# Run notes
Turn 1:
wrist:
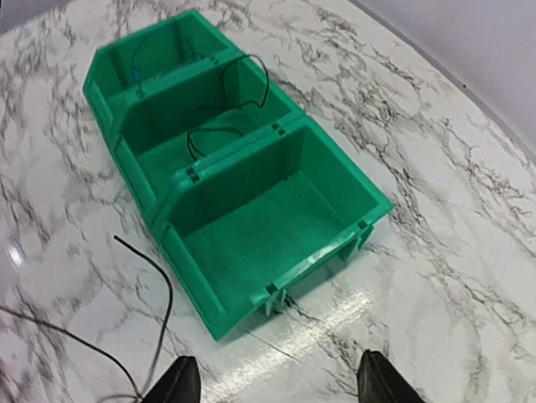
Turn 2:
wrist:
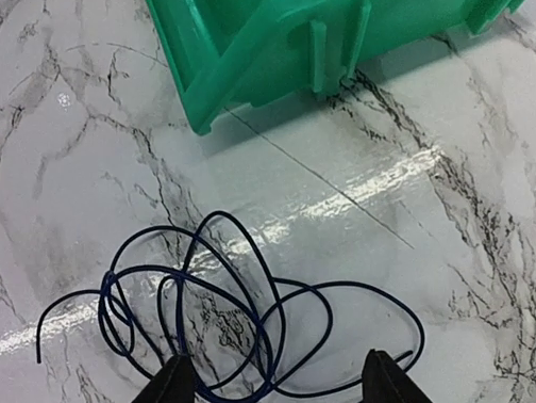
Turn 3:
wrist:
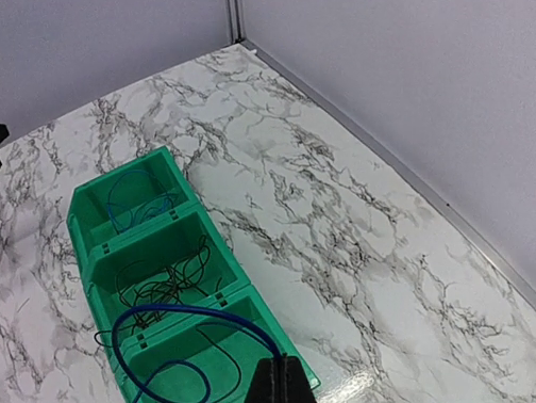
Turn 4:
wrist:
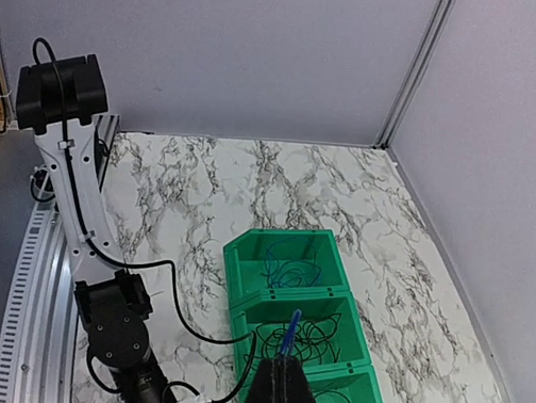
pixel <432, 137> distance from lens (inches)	32.4
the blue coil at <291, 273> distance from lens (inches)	24.9
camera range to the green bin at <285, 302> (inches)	20.1
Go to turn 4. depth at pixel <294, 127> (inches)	37.7
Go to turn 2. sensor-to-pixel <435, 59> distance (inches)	6.1
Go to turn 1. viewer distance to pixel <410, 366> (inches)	11.9
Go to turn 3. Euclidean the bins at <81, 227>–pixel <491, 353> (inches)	21.8
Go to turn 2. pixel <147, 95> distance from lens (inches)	6.7
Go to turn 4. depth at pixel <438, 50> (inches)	30.6
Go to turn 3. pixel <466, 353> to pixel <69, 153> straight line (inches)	27.9
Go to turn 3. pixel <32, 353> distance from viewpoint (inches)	15.1
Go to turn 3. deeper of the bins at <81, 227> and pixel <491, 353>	bins at <81, 227>
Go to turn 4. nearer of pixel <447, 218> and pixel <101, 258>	pixel <101, 258>
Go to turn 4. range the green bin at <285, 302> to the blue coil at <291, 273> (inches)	4.9
